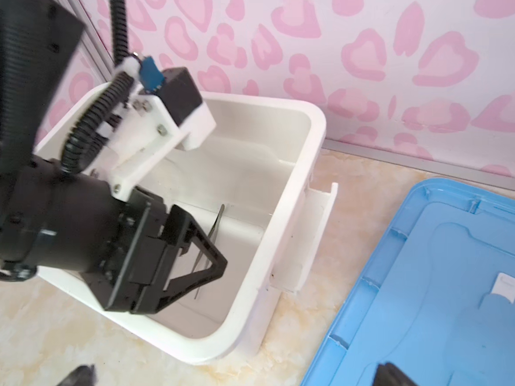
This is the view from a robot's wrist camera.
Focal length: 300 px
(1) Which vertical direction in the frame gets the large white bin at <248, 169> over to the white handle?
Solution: down
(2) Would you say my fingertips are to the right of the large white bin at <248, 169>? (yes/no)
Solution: no
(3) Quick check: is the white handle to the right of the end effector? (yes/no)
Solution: yes
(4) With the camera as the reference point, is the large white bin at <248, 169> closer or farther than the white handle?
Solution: farther
